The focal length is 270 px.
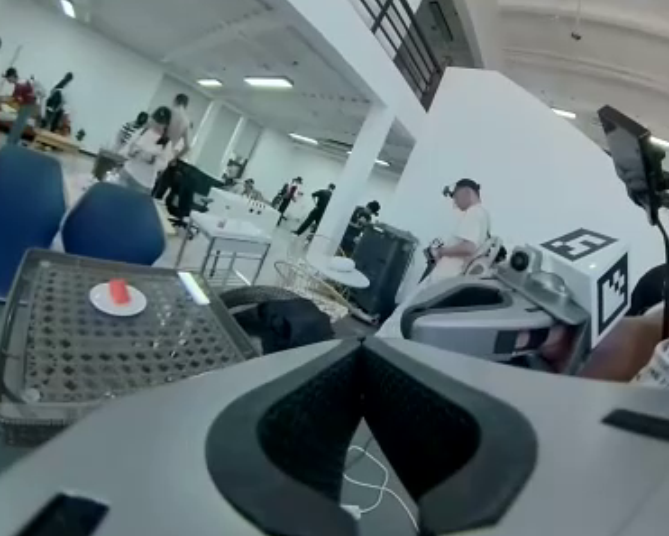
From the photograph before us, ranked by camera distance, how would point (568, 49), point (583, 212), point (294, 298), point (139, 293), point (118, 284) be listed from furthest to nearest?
point (568, 49)
point (583, 212)
point (294, 298)
point (139, 293)
point (118, 284)

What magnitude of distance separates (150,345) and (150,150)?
240.2 centimetres

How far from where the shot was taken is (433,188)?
3212mm

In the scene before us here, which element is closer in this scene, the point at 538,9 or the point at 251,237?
the point at 251,237

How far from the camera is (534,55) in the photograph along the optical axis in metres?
3.812

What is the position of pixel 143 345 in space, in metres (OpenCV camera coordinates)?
(-0.459, 0.204, 0.607)

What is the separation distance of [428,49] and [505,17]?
9.579 ft

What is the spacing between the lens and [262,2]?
5.809ft

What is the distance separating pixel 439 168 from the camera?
317.2 centimetres

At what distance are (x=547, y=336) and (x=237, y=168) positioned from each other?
6430 millimetres

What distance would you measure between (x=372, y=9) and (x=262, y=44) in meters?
1.502

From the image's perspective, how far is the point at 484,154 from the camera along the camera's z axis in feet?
9.366

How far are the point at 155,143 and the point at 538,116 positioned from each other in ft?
14.146

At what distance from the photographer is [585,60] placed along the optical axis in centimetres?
313.5

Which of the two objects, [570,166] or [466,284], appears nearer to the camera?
[466,284]

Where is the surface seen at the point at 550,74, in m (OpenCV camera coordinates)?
(4.996, -4.185, 4.100)

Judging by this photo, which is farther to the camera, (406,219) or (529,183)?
(406,219)

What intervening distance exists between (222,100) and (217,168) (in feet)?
5.311

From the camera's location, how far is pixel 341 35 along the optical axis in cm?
178.3

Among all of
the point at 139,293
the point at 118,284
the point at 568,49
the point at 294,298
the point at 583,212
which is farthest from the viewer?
the point at 568,49

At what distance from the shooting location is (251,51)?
2.936 meters

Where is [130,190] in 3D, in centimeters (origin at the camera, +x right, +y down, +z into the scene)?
(-89.7, -29.5, 101.8)

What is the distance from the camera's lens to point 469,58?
174.70 inches
